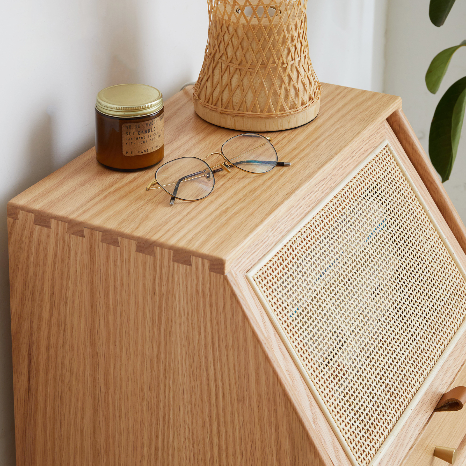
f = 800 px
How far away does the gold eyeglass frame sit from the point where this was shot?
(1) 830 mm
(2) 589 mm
1
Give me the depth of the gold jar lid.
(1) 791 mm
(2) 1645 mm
1
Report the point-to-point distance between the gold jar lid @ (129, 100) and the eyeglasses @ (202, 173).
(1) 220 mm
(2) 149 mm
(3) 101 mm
3
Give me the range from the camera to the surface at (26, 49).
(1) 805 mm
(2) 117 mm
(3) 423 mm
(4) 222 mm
1
